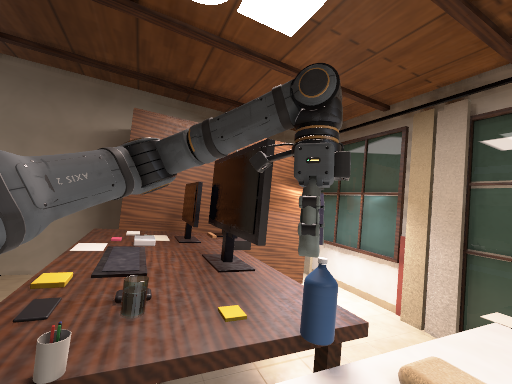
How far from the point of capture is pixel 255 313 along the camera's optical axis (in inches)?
39.26

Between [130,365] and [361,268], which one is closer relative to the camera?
[130,365]

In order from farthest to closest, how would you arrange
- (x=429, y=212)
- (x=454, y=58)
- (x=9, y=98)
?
1. (x=9, y=98)
2. (x=429, y=212)
3. (x=454, y=58)

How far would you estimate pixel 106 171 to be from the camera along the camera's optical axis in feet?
1.114

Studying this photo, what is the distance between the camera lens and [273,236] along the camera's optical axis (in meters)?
3.698

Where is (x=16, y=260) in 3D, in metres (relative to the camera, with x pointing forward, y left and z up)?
(3.151, 3.150, -0.901)

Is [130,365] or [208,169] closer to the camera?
[130,365]

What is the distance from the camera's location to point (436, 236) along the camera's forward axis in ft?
8.711

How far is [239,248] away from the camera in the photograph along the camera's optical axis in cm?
228.0

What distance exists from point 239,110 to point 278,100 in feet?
0.214

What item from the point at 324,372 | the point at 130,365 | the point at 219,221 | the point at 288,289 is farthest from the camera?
the point at 219,221

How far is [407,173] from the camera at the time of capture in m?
3.153

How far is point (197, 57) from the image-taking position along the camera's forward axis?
2767 millimetres

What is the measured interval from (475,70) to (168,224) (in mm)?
3845

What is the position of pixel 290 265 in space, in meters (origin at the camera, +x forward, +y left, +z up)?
(3.833, -0.552, -1.176)

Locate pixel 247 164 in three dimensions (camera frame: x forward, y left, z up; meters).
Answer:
(1.514, 0.054, 0.174)

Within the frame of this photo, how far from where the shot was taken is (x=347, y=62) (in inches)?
102.05

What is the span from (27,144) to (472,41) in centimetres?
513.7

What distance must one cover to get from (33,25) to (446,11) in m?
3.801

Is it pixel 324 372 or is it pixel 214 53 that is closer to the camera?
pixel 324 372

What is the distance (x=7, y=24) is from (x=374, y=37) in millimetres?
3714

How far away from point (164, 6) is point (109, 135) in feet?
7.310

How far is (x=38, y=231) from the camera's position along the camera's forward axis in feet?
0.852
